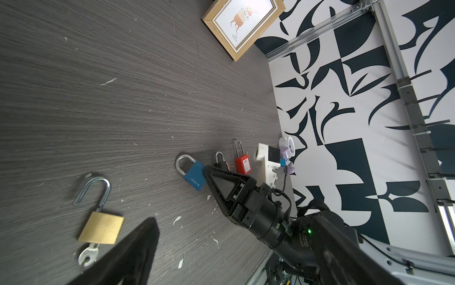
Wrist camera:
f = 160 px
1. The brass padlock at (101, 228) — how far ahead of the fingertips along the approach axis?
0.054m
2. How far must the jaws travel forward to reach the level of the blue padlock at (194, 176)?
0.163m
3. Which way should the end effector shift to line up with the brass padlock at (101, 228), left or right?
Left
